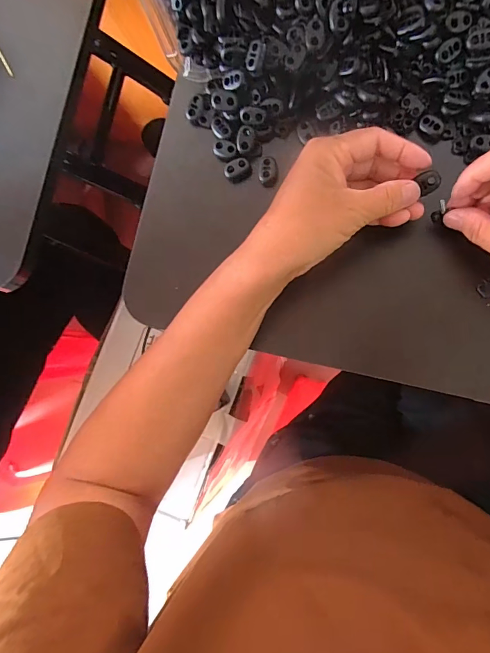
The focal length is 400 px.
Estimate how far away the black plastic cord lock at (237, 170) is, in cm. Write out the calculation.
Endpoints: (223, 170), (251, 170)
Real size ≈ 2.3 cm
Size in pixels = 251 - 223 = 28 px
Distance from the camera = focal length × real size / size in pixels = 400 × 2.3 / 28 = 32.9 cm
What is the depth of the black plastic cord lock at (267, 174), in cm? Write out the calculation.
Endpoints: (268, 156), (268, 187)
Real size ≈ 2.6 cm
Size in pixels = 187 - 156 = 31 px
Distance from the camera = focal length × real size / size in pixels = 400 × 2.6 / 31 = 33.5 cm
